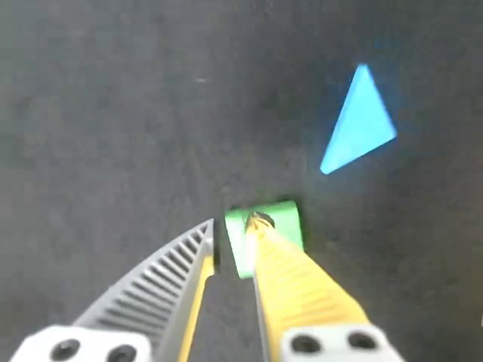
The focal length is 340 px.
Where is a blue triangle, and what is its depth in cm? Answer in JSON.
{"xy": [361, 124], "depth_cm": 14.3}
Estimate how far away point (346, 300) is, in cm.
9.0
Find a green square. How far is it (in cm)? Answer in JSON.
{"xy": [284, 219], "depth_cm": 16.0}
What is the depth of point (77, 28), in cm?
13.8
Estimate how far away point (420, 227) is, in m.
0.171
